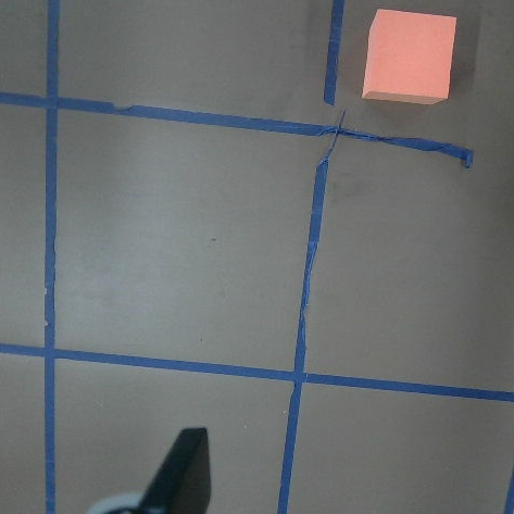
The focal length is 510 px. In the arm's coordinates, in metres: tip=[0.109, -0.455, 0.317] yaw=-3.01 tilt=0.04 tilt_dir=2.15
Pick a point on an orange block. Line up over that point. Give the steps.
Orange block: at (409, 57)
Where the gripper would land: (331, 269)
Error right in the picture ≈ 0.061 m
Error up in the picture ≈ 0.174 m
Picture right, in the arm's axes = (cos(yaw), sin(yaw)) = (cos(-3.01), sin(-3.01)) = (-0.991, -0.131)
Picture up, in the arm's axes = (-sin(yaw), cos(yaw)) = (0.131, -0.991)
Move = error right * picture right + error up * picture up = 0.061 * (-0.991, -0.131) + 0.174 * (0.131, -0.991) = (-0.038, -0.180) m
New position = tip + move = (0.109, -0.455) + (-0.038, -0.180) = (0.071, -0.635) m
Distance to move = sqrt((-0.038)^2 + (-0.180)^2) = 0.184 m
Lined up already (within 0.02 m)? 0.184 >= 0.02, so no
